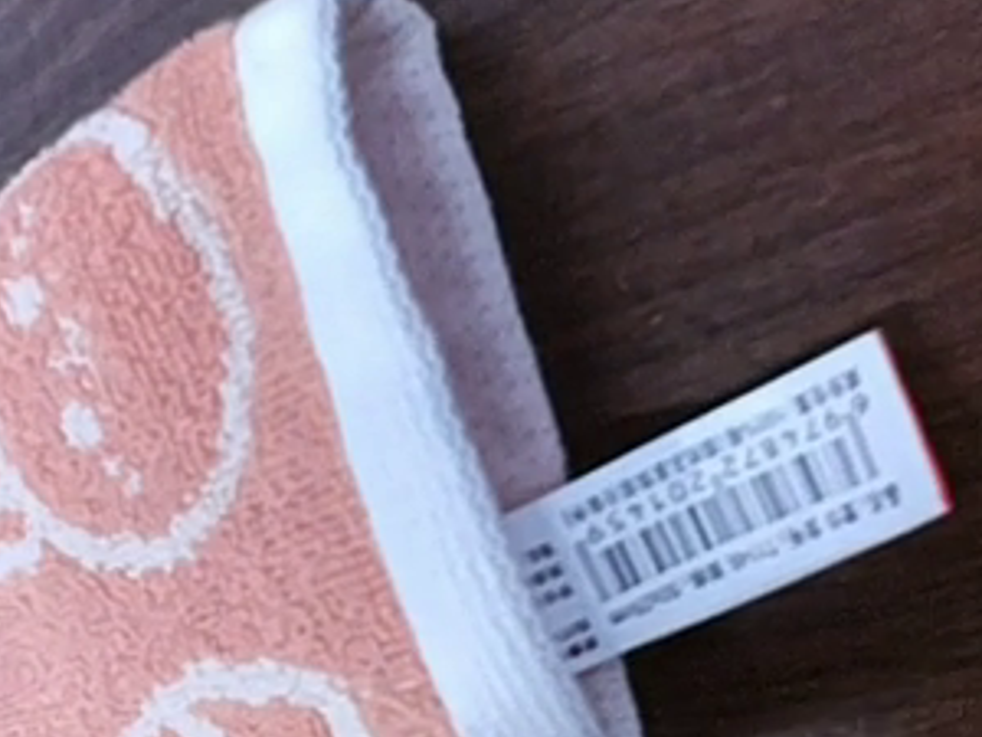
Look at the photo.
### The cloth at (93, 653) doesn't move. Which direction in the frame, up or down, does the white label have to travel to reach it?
down

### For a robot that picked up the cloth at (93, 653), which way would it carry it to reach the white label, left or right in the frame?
right

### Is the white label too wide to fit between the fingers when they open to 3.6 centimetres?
No

